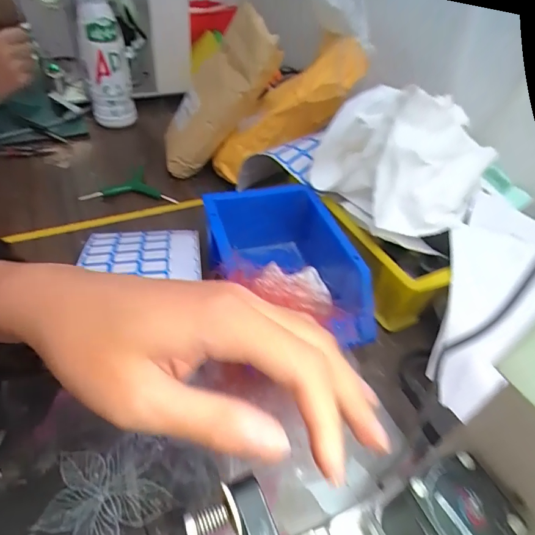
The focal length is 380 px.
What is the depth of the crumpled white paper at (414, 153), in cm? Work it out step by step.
Endpoints: (329, 123), (472, 197)
Real size ≈ 15.9 cm
Apparent size = √((472 − 329)² + (197 − 123)²) = 161 px
Distance from the camera = focal length × real size / apparent size = 380 × 15.9 / 161 = 37.5 cm
